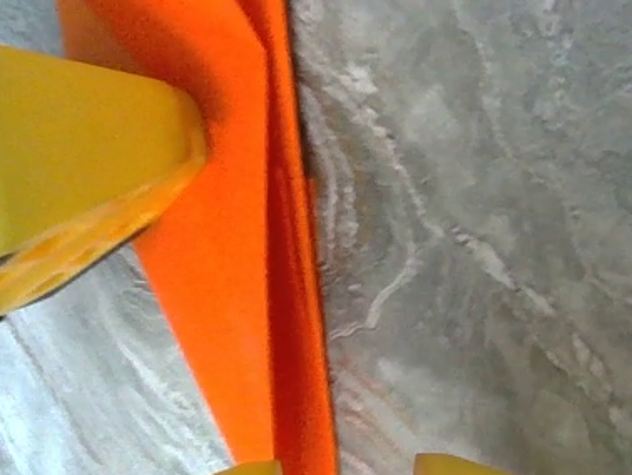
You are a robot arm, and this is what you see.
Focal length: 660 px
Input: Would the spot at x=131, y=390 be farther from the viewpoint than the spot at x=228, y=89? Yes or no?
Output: yes
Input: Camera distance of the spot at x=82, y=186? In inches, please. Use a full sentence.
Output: The distance from the camera to the spot at x=82, y=186 comes out to 4.2 inches.
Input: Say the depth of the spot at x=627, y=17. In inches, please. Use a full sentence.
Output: The spot at x=627, y=17 is at a depth of 2.6 inches.
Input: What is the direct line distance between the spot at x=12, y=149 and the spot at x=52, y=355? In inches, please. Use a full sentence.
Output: From the spot at x=12, y=149 to the spot at x=52, y=355 it is 7.4 inches.
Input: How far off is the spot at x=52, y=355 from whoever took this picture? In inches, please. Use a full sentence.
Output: Measured from the camera, the spot at x=52, y=355 is 10.6 inches away.
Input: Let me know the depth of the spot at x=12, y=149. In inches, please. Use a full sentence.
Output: The spot at x=12, y=149 appears at a camera distance of 4.0 inches.
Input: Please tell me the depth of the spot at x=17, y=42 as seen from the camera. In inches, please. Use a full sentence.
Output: The spot at x=17, y=42 is at a depth of 8.1 inches.
